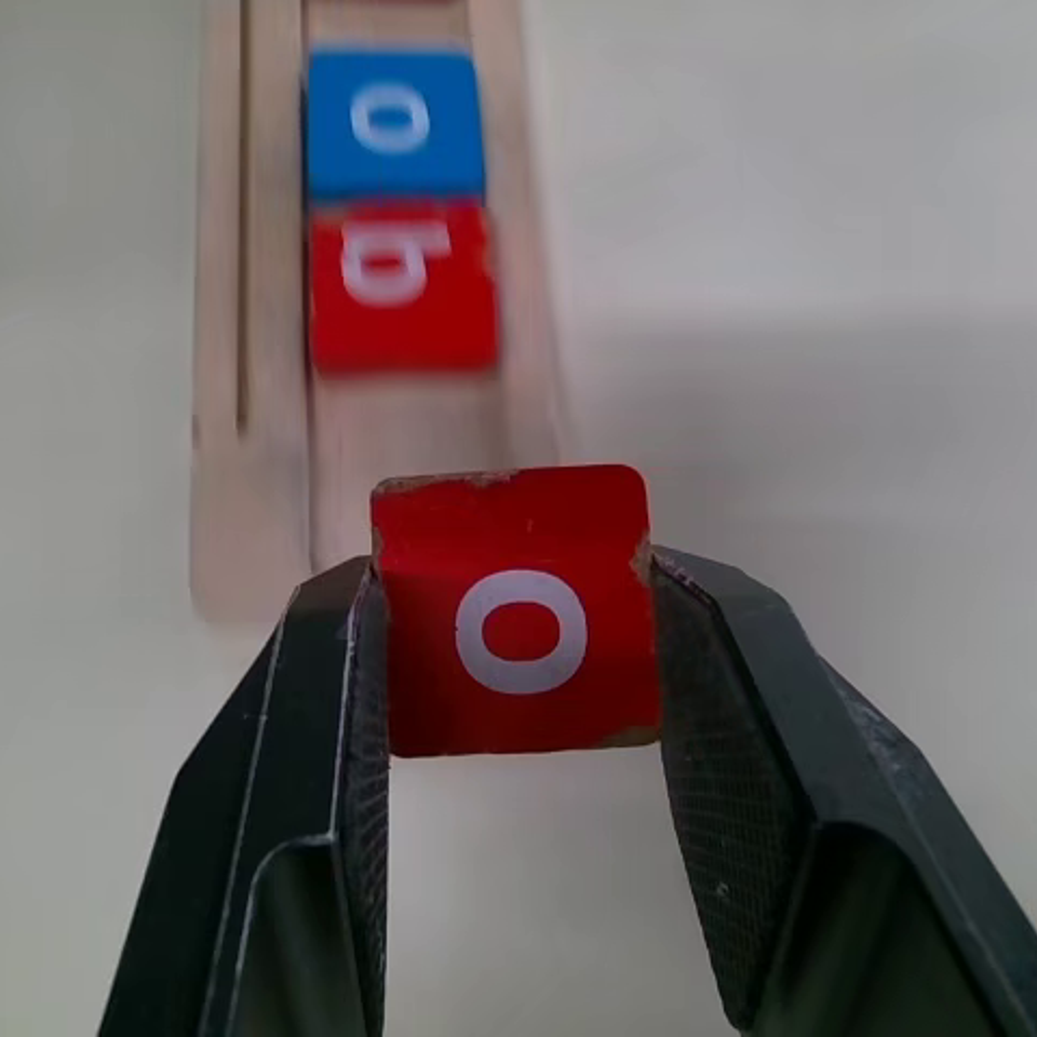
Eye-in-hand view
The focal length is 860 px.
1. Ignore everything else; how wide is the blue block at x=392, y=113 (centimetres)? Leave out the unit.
3.1
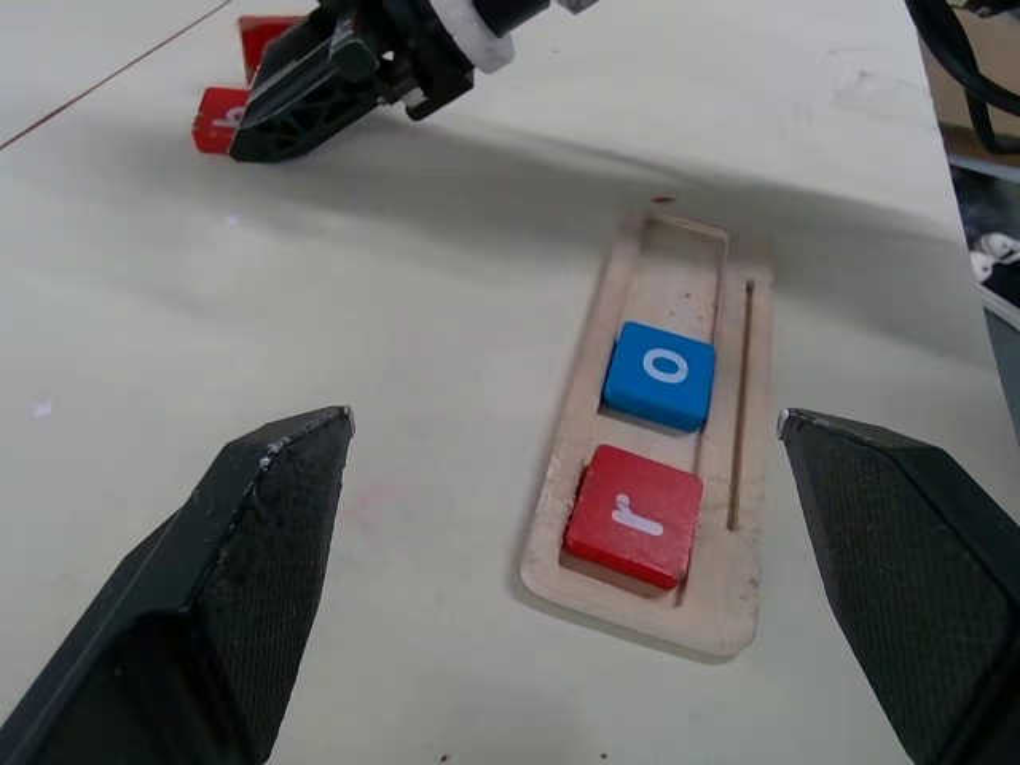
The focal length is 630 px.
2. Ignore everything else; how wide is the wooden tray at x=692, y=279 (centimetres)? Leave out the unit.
6.1
